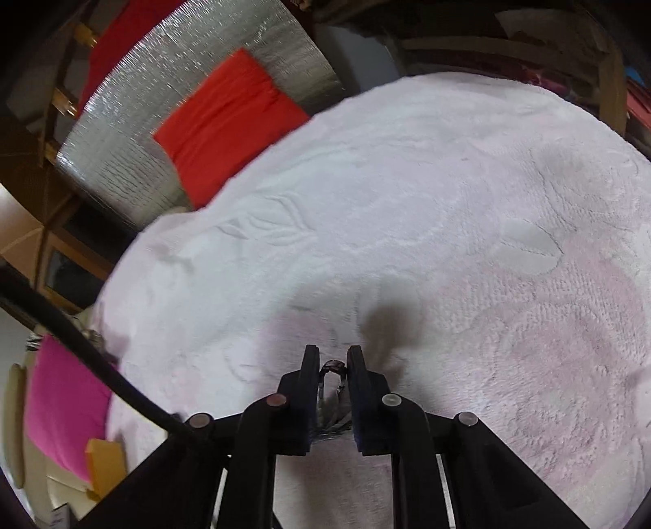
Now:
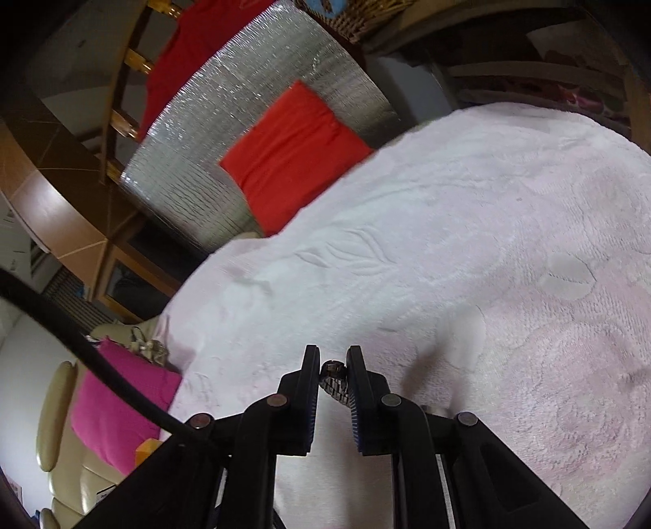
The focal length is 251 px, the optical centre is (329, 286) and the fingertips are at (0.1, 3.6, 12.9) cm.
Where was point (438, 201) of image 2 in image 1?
[369, 162]
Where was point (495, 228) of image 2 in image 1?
[435, 190]
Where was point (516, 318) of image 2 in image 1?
[460, 294]
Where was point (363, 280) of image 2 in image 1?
[279, 251]
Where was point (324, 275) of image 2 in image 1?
[241, 248]
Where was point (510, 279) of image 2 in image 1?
[451, 247]
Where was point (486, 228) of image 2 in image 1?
[423, 189]
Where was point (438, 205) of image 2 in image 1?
[368, 166]
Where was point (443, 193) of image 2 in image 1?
[375, 154]
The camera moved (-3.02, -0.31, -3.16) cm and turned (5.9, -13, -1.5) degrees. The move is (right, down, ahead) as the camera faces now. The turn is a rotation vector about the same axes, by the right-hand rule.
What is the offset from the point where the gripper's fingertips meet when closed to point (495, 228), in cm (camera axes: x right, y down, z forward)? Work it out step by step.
Same point in image 1: (435, 190)
Lens distortion: noticeable, but triangulation still works here
With the camera's turn undone = (435, 190) rotated by (-5.9, 13, 1.5) degrees = (508, 212)
Disparity in y = 212 - 228 = -16 px
Pixels from centre = 212 - 286 = -74 px
Depth = (focal length * move down - pixels from centre * move ahead) / disparity = (251 * (-0.31) - (-74) * (-3.16)) / (-16) = (-77.81 - 233.84) / (-16) = -311.65 / (-16) = 19.5 cm
Right of the camera ~ 15.8 cm
Down from the camera ~ -5.5 cm
From the fingertips = (right, down, depth) - fingertips = (15.8, -5.5, 19.5) - (0.1, 3.6, 12.9) = (15.7, -9.1, 6.6) cm
Between the fingers? no
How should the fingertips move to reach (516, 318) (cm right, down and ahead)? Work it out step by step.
Same point in image 1: (460, 294)
Lens distortion: too large to triangulate
Depth ~ 14.1 cm
Right of the camera ~ 13.3 cm
Down from the camera ~ 2.3 cm
From the fingertips = (right, down, depth) - fingertips = (13.3, 2.3, 14.1) - (0.1, 3.6, 12.9) = (13.2, -1.3, 1.2) cm
Between the fingers? no
